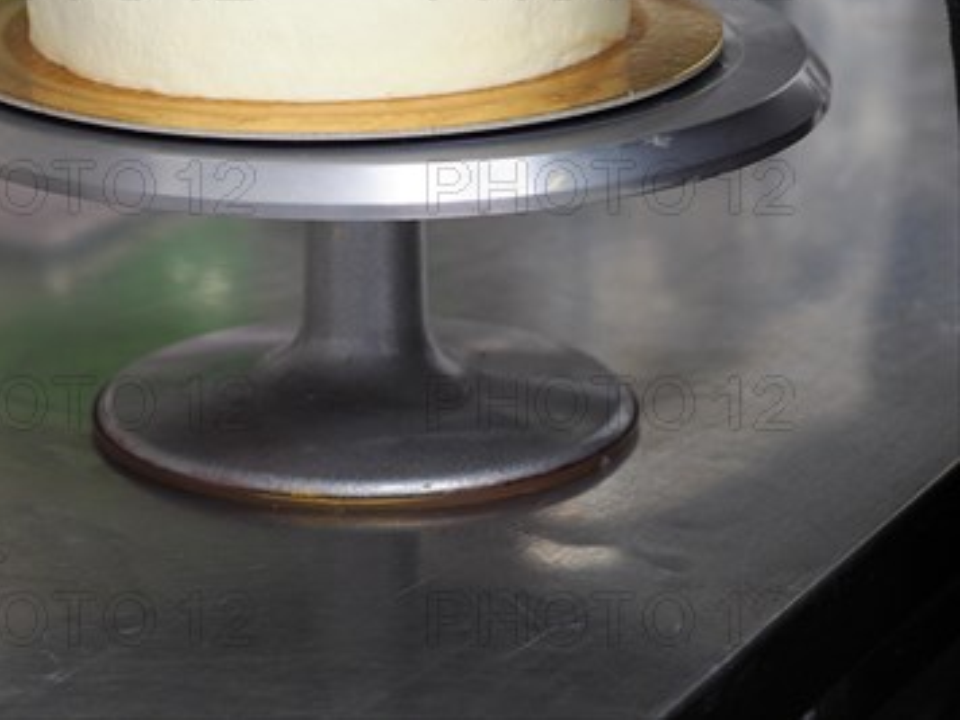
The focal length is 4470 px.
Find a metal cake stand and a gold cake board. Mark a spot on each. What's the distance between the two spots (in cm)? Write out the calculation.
Metal cake stand: at (376, 281), depth ~ 150.8 cm
Gold cake board: at (508, 106), depth ~ 140.6 cm
Difference in the image plane ~ 6.9 cm
Depth difference = 150.8 - 140.6 = 10.2 cm
Distance = sqrt(difference in the image plane**2 + depth difference**2) = sqrt(6.9**2 + 10.2**2) = 12.3 cm
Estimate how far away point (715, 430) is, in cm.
151.4
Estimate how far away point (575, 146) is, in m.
1.375
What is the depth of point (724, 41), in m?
1.474
